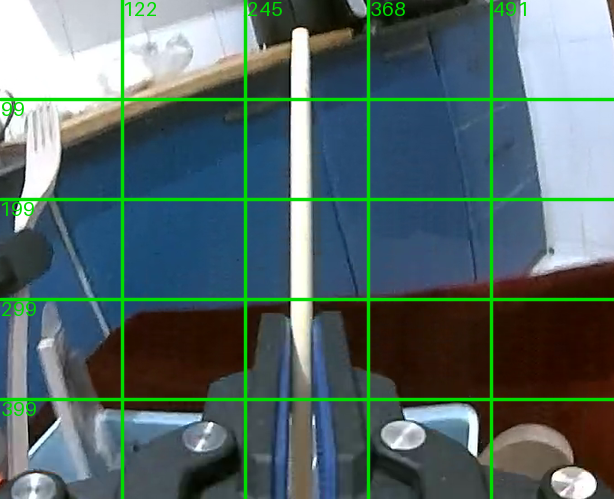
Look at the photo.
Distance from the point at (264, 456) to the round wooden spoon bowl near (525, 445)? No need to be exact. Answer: about 10 cm
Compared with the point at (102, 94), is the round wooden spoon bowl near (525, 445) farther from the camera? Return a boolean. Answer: false
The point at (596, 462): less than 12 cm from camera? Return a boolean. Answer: false
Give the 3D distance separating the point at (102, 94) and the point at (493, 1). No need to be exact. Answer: about 95 cm
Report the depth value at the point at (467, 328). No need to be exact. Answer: about 41 cm
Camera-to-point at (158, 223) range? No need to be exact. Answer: about 79 cm
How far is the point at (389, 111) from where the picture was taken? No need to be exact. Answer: about 107 cm
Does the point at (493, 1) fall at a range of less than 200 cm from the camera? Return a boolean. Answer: true
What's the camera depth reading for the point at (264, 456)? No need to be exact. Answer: about 8 cm
